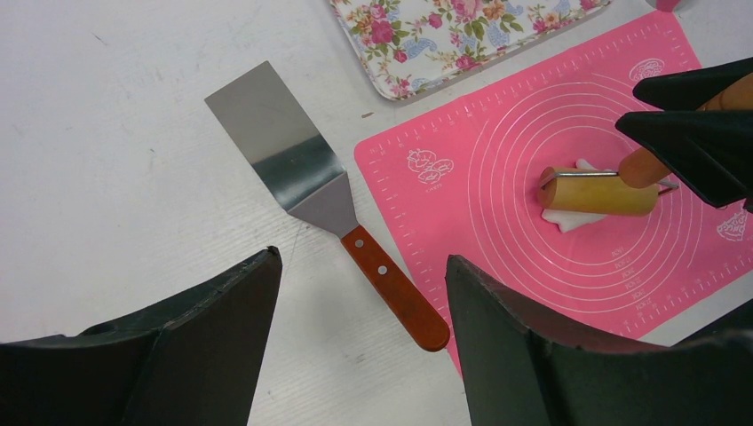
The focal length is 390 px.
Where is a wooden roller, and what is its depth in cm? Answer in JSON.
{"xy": [602, 195], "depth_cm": 33.7}
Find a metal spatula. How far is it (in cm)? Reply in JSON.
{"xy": [262, 117], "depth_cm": 36.4}
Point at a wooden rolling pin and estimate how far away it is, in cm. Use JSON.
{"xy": [644, 170], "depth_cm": 26.4}
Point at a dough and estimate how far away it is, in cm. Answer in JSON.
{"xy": [568, 219], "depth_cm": 37.9}
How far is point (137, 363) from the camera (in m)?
0.063
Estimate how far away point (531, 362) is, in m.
0.068
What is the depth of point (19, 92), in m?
0.340
